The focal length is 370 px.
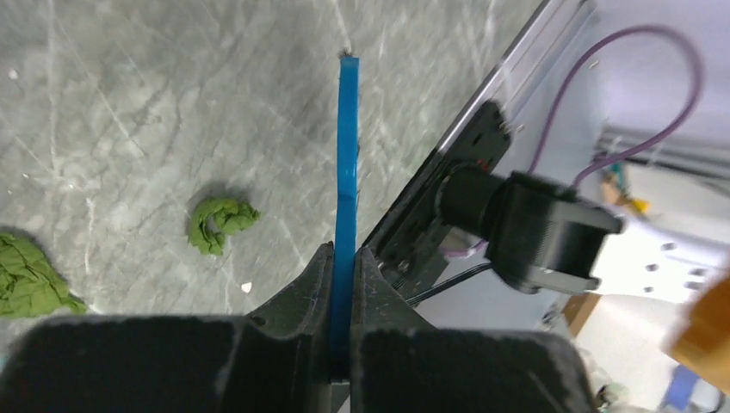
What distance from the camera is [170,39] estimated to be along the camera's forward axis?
0.201 meters

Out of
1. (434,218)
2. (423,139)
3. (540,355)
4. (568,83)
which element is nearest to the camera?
(540,355)

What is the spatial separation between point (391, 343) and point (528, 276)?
0.270m

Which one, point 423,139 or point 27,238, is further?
point 423,139

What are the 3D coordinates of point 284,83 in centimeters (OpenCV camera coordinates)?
(-5.3, -8.4, 24.8)

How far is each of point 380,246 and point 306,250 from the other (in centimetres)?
7.7

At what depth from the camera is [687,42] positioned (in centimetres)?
39.6

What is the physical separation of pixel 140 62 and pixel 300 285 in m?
0.171

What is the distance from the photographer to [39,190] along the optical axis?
0.620 feet

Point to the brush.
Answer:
(347,163)

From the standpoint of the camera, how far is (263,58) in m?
0.234

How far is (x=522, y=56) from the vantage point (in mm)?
392

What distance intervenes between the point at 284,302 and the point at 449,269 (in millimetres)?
376

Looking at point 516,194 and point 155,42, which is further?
point 516,194

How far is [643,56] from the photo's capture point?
440 millimetres

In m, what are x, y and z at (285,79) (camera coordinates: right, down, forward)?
(-0.052, -0.086, 0.247)

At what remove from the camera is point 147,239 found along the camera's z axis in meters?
0.229

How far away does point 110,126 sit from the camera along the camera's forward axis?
7.79 inches
